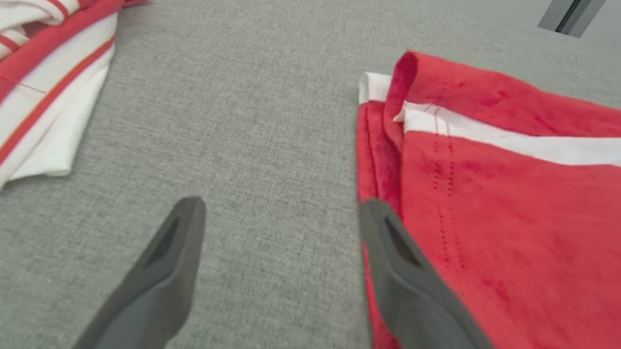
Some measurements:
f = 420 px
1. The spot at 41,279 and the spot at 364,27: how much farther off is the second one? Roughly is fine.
151 mm.
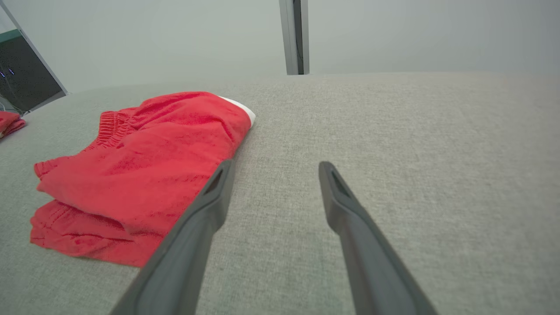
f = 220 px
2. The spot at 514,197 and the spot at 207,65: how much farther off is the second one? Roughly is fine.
553 mm.
